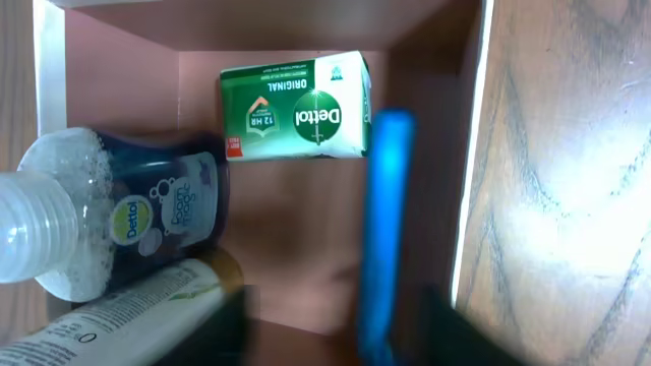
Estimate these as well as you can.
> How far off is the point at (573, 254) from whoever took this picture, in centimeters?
about 17.8 cm
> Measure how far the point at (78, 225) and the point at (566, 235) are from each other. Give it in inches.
about 9.3 in
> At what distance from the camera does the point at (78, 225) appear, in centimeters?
about 13.3 cm
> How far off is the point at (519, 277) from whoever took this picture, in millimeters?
about 187 mm
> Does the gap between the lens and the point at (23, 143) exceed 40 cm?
no
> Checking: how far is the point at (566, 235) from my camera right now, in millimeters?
about 178 mm
